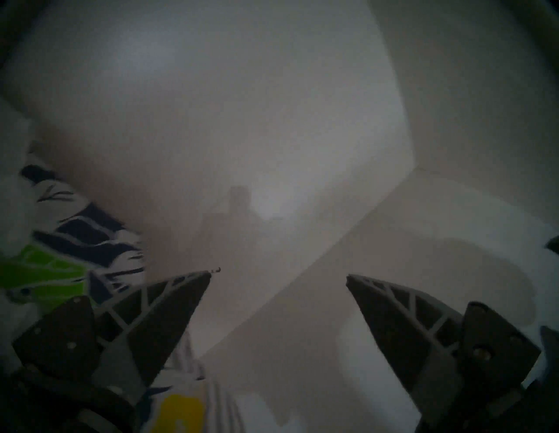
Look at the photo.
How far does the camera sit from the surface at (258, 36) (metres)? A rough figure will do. 0.28
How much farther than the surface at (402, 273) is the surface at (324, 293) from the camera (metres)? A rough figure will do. 0.07
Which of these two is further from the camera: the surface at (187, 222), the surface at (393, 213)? surface at (393, 213)
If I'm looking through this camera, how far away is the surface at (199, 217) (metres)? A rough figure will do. 0.37
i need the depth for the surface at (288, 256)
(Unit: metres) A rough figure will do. 0.50
